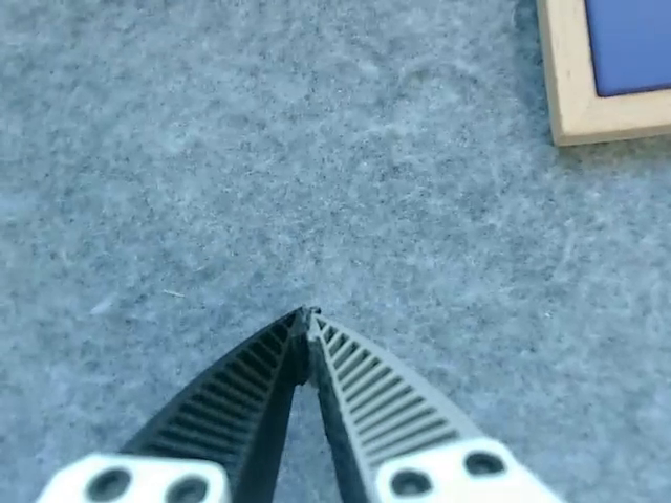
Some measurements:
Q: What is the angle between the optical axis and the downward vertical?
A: about 11°
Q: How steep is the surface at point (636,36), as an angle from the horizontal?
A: about 2°
